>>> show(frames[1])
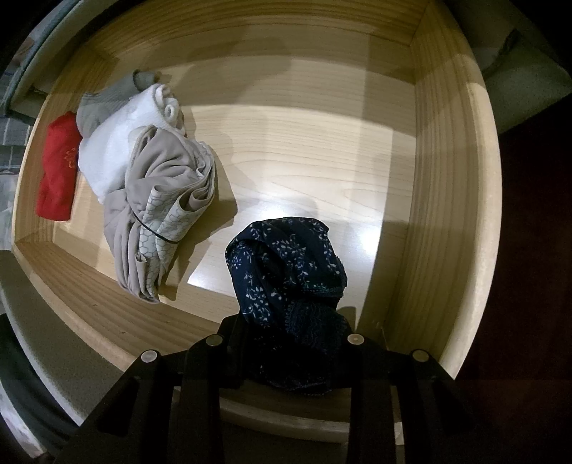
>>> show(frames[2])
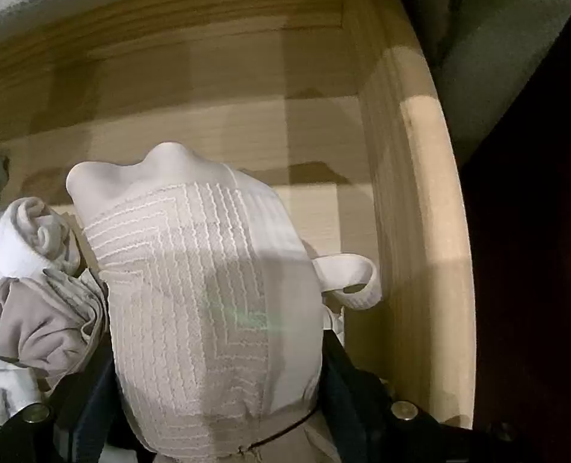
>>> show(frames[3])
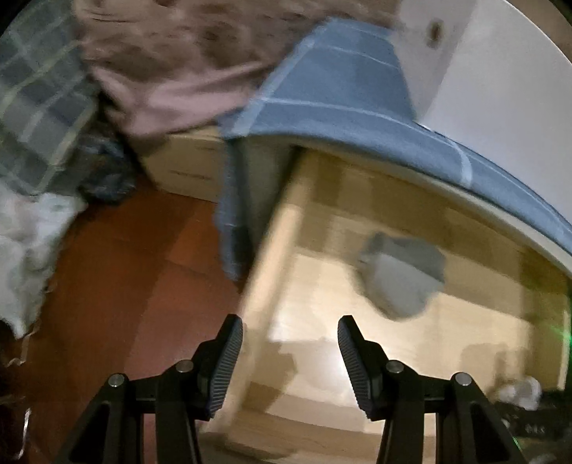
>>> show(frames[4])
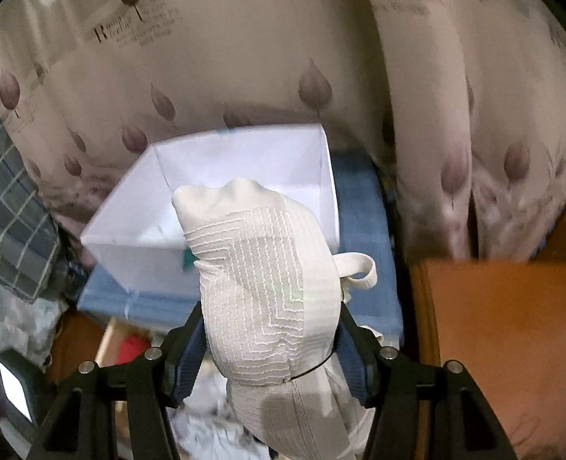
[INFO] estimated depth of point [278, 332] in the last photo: 3 in
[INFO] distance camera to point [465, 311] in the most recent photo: 8 in
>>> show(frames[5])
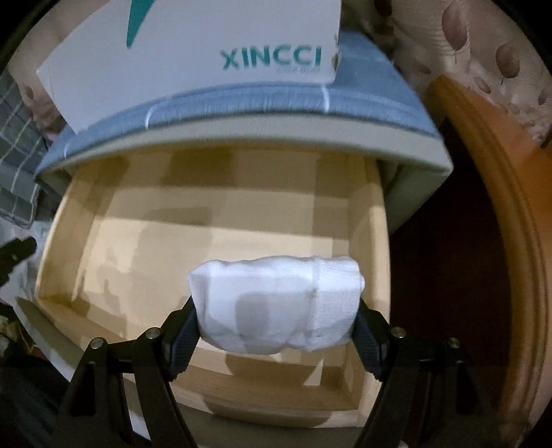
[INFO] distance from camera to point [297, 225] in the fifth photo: 10 in
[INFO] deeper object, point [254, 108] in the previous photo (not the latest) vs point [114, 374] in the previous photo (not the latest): Point [254, 108] in the previous photo (not the latest)
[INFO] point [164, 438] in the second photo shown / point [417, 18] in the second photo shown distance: 7 in
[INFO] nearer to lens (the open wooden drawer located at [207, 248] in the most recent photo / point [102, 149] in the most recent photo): Point [102, 149] in the most recent photo
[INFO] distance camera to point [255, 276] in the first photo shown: 4 in
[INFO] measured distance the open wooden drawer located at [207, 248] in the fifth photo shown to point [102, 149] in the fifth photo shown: 6 in
